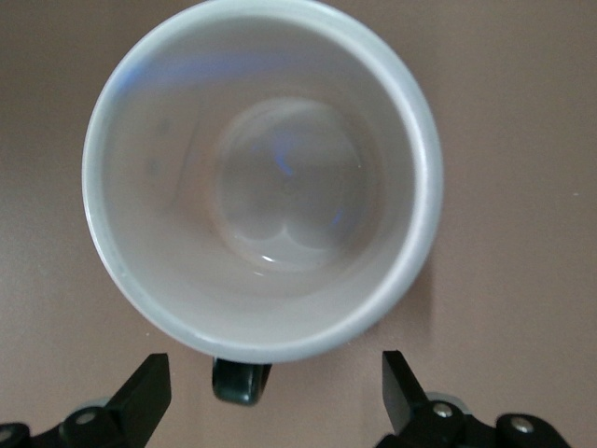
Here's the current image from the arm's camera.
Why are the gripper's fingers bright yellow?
They aren't yellow; the gripper's fingers are black.

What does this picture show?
A white mug with a dark handle is seen from above on a plain brownish surface, with two black gripper fingers at the bottom of the view.

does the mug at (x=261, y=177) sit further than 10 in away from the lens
No

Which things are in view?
A mug, a brownish surface and two gripper fingers.

